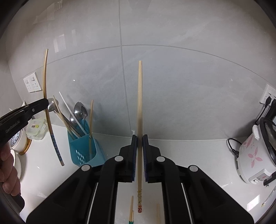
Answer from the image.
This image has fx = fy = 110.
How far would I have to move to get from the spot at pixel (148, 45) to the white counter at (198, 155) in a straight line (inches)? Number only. 16.2
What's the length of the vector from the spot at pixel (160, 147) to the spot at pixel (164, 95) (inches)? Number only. 8.5
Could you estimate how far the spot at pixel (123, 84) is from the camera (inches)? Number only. 10.7
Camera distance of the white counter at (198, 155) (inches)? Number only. 13.9
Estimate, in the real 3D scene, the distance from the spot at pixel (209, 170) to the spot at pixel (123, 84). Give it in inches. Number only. 16.9
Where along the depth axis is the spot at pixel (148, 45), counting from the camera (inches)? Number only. 7.8
